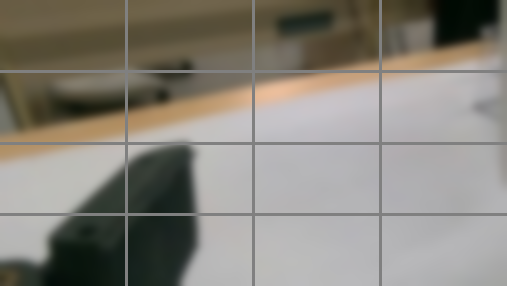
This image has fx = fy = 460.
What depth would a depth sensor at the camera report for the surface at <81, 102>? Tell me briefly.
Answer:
The surface at <81, 102> sits 1.90 m from the camera.
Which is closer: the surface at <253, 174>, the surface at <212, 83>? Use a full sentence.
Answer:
Measured from the camera, the closer of the surface at <253, 174> and the surface at <212, 83> is the surface at <253, 174>.
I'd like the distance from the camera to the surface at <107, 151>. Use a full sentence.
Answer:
By my estimate, the surface at <107, 151> is 0.39 m from the camera.
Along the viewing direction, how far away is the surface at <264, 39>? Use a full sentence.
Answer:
The surface at <264, 39> has a depth from the camera of 1.55 m.
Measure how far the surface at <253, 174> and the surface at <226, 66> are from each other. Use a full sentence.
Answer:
Measured in 3D, the distance from the surface at <253, 174> to the surface at <226, 66> is 2.03 m.
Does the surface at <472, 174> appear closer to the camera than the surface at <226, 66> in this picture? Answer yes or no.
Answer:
Yes.
